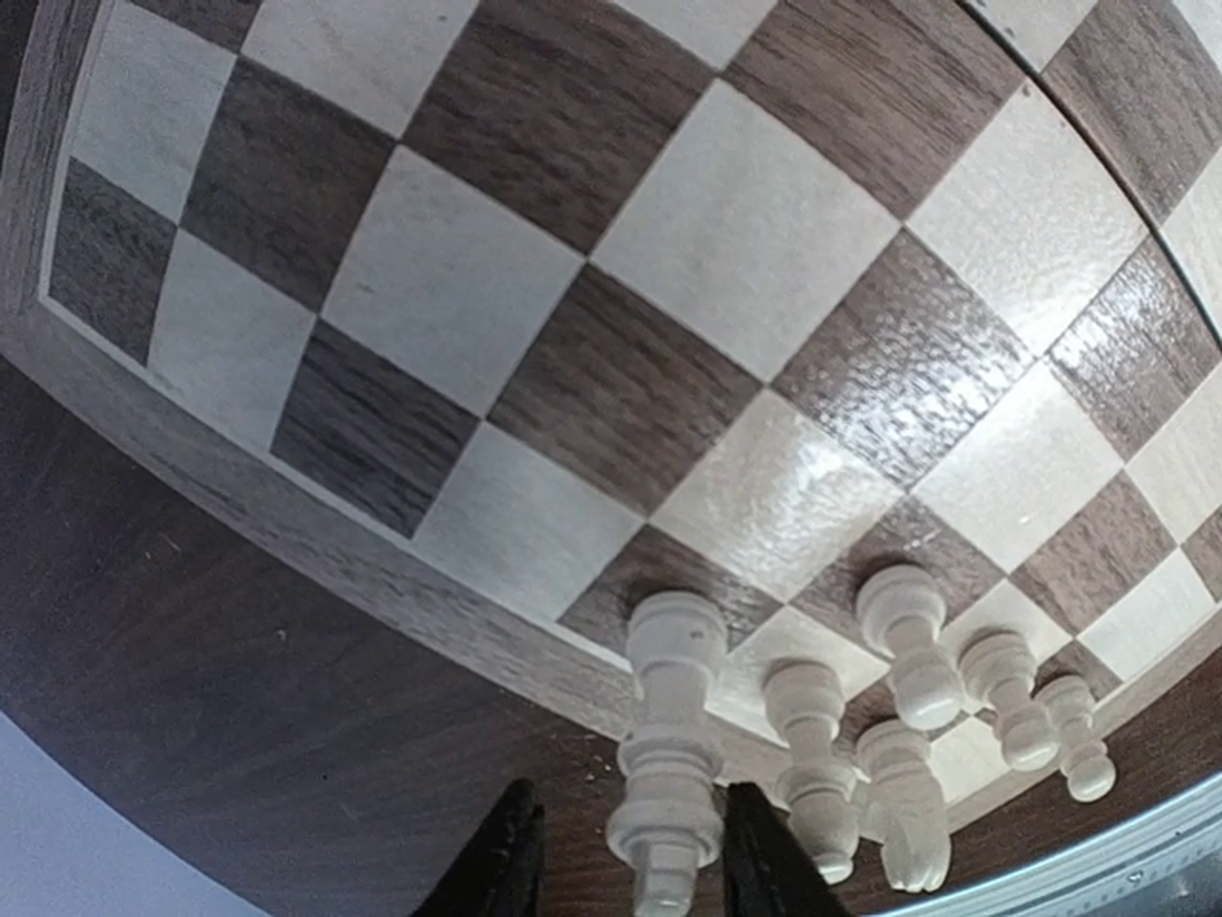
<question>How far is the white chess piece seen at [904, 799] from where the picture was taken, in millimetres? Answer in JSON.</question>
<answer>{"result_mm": 112}</answer>
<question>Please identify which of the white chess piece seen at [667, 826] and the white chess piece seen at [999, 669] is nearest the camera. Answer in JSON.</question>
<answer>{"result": "white chess piece seen at [667, 826]"}</answer>
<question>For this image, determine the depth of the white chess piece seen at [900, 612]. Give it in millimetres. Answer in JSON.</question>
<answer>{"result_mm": 99}</answer>
